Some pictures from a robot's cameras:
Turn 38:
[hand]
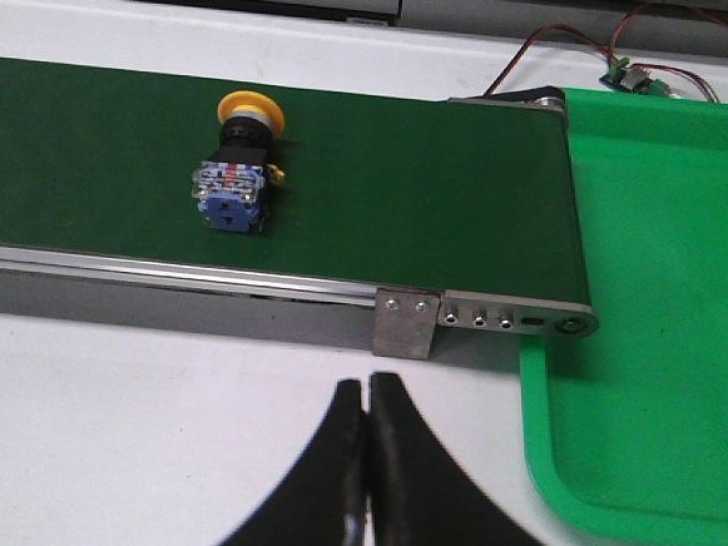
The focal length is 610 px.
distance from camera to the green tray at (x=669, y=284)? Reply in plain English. Approximately 14.9 inches.
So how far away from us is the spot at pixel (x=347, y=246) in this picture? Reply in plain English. 12.6 inches, roughly.
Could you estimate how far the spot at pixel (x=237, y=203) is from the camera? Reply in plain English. Maybe 12.0 inches.
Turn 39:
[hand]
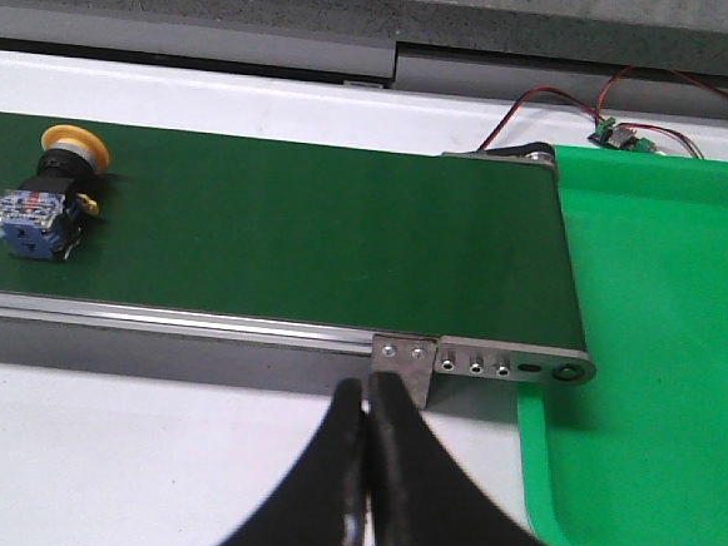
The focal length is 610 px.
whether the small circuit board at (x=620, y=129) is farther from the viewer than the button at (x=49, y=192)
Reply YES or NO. YES
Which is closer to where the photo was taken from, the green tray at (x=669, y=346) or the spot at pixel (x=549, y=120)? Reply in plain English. Pretty sure it's the green tray at (x=669, y=346).
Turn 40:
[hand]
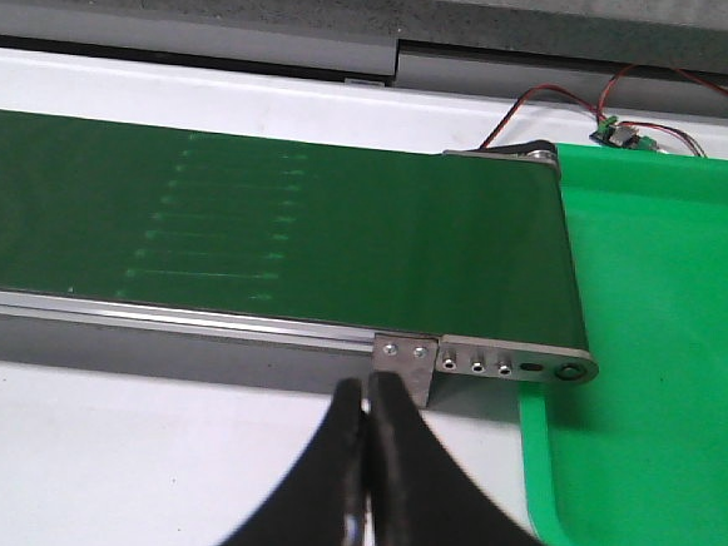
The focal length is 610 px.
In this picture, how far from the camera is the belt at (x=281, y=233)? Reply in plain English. About 13.7 inches from the camera.
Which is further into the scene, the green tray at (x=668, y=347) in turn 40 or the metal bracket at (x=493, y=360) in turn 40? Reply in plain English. The green tray is the farther one.
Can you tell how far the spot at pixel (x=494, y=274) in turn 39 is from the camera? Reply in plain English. Approximately 13.1 inches.
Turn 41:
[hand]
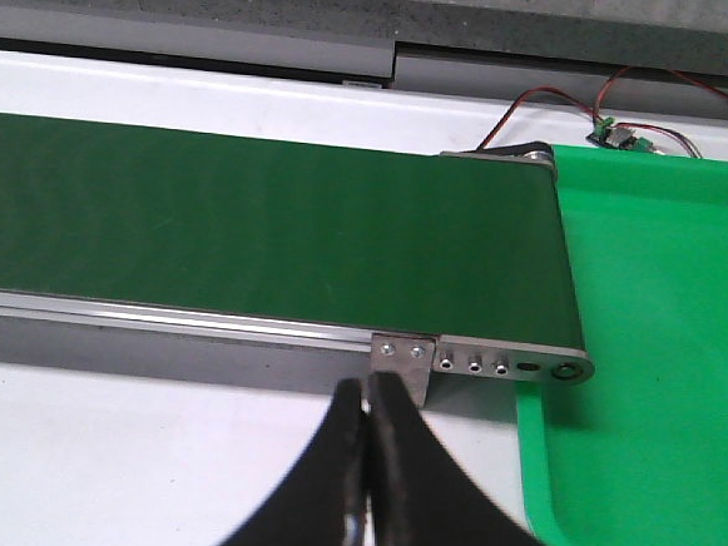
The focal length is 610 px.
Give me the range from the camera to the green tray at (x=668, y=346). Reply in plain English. Approximately 14.9 inches.
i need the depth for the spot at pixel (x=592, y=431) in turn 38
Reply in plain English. I'd estimate 13.1 inches.
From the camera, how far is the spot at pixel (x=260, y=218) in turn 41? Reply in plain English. About 14.0 inches from the camera.
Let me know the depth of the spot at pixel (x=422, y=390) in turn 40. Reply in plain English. It's 13.5 inches away.
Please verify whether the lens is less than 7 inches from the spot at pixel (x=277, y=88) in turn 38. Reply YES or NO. NO
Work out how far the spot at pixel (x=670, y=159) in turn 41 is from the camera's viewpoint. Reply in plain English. Roughly 17.2 inches from the viewpoint.
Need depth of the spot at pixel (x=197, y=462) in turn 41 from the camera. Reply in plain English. The camera is 13.5 inches from the spot at pixel (x=197, y=462) in turn 41.
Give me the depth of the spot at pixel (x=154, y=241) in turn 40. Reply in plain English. 13.4 inches or so.
